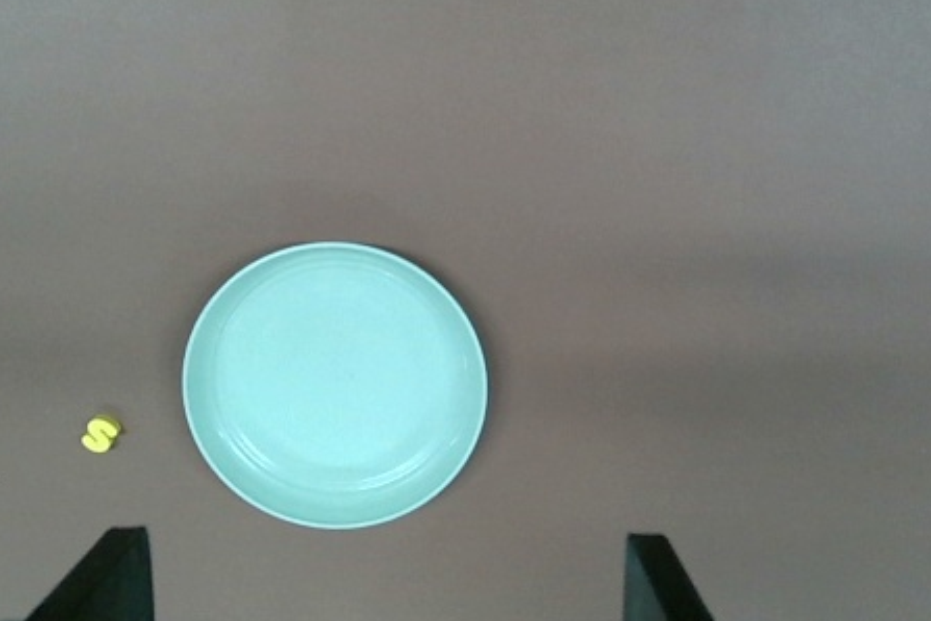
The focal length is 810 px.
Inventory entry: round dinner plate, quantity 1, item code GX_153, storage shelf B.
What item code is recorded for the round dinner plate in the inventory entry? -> The recorded item code is GX_153.
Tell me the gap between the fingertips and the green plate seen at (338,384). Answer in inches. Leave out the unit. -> 15.2
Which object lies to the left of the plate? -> A small yellow piece shaped like the letter S lies to the left of the plate.
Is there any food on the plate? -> No, it is empty.
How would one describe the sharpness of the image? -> Slightly soft and grainy.
